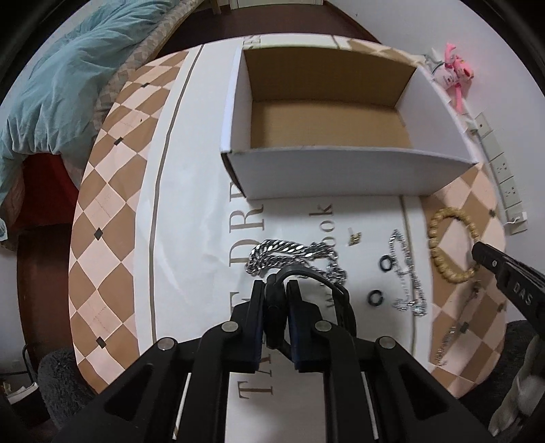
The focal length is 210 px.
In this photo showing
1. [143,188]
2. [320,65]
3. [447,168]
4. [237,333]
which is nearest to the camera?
[237,333]

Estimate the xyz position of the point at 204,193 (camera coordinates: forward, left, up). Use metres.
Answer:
(0.173, 0.060, 0.034)

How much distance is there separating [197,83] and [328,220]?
23.9 centimetres

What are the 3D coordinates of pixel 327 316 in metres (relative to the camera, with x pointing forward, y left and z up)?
(0.147, -0.040, -0.064)

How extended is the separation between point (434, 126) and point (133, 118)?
0.35 meters

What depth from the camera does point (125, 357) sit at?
0.461 ft

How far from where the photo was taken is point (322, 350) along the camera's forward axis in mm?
66

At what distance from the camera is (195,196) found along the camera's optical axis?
6.80 inches

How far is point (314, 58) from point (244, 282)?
20.7cm

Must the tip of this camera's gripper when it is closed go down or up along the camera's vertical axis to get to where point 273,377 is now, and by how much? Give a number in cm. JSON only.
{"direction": "down", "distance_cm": 8.1}

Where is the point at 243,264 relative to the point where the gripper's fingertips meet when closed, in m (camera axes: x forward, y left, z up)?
(0.028, 0.023, 0.010)

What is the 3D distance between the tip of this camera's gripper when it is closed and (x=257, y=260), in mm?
33

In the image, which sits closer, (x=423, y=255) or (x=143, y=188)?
(x=423, y=255)

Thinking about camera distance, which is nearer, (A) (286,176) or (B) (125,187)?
(A) (286,176)

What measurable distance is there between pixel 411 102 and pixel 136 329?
35.5 cm

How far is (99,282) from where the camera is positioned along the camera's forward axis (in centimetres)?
15.8

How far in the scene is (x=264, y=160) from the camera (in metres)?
0.11

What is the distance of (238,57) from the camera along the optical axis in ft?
0.39

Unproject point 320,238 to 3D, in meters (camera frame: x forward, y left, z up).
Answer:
(0.160, -0.036, -0.005)

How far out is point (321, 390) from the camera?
0.434 feet

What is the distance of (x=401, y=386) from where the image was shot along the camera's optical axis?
39mm

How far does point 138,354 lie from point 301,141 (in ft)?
0.84

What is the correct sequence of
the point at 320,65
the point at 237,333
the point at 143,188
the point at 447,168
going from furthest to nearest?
1. the point at 143,188
2. the point at 320,65
3. the point at 447,168
4. the point at 237,333

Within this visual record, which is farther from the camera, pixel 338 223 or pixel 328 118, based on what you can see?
pixel 328 118

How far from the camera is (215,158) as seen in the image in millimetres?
180

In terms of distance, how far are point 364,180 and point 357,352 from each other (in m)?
0.12

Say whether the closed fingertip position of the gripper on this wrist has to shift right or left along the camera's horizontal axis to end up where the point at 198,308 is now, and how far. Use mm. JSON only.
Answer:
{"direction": "left", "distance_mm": 60}
